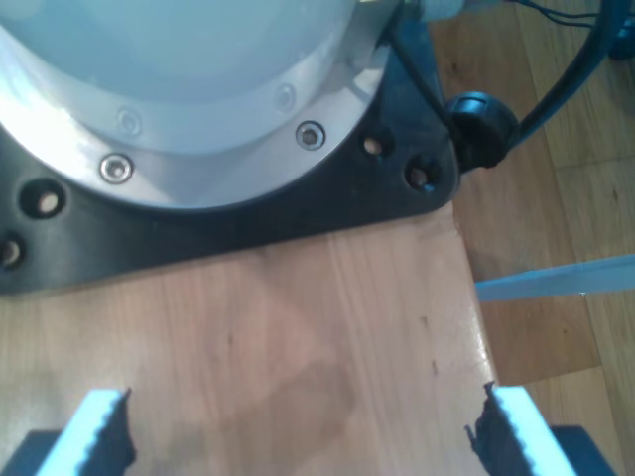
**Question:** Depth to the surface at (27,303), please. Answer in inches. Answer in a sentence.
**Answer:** The depth is 6.8 in.

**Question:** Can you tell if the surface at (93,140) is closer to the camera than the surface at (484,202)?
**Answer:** Yes

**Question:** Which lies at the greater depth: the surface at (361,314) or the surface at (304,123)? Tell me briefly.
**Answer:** Farther: the surface at (361,314)

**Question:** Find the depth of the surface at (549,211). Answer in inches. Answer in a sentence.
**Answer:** It's 43.6 in away.

